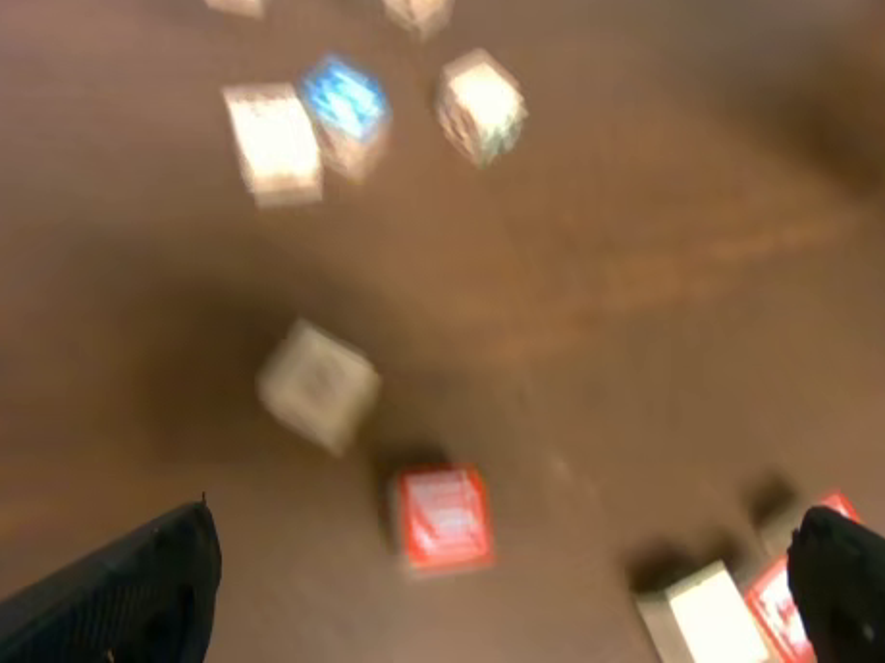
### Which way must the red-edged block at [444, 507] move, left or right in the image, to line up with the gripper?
right

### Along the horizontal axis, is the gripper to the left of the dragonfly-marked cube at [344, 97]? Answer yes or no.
No

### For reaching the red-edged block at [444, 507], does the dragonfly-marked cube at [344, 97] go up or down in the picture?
down

